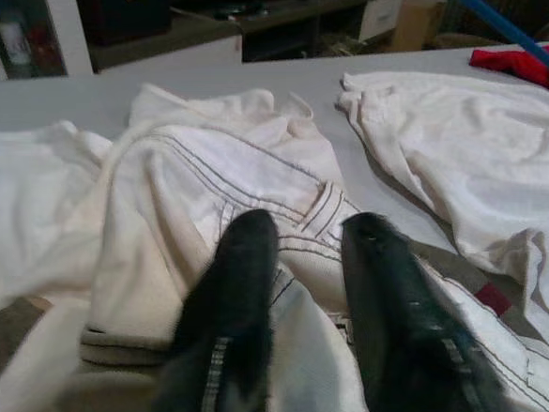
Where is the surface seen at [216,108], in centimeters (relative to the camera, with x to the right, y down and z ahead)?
(-6.5, -11.0, 42.7)

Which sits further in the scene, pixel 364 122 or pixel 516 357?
pixel 364 122

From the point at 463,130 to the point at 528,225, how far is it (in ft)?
0.635

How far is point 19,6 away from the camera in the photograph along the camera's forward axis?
2.834ft

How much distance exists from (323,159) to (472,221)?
15.3cm

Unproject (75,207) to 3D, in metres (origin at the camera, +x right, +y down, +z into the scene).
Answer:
(-0.146, 0.002, 0.278)

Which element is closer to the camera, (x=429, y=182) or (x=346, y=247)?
(x=346, y=247)

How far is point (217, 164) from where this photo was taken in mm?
166

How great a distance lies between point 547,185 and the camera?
37.3 cm

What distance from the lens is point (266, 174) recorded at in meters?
0.176

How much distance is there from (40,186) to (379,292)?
0.313 m

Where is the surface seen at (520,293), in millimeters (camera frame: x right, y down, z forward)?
(165, 59, 252)

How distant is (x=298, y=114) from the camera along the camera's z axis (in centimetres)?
49.1

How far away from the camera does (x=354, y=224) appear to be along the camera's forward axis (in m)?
0.093

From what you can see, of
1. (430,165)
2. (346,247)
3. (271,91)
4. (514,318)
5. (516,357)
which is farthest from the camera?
(271,91)

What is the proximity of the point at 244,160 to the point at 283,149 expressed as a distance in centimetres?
22.1

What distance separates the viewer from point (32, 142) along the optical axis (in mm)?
374

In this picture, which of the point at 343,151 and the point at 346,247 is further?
the point at 343,151

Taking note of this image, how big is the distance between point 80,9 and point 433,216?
1.034 m

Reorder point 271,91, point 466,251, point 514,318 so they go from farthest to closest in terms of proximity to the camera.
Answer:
point 271,91
point 466,251
point 514,318

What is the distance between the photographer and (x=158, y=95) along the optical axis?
443 millimetres

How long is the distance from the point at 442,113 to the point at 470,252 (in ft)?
0.927

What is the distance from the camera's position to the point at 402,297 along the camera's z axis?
0.066 meters
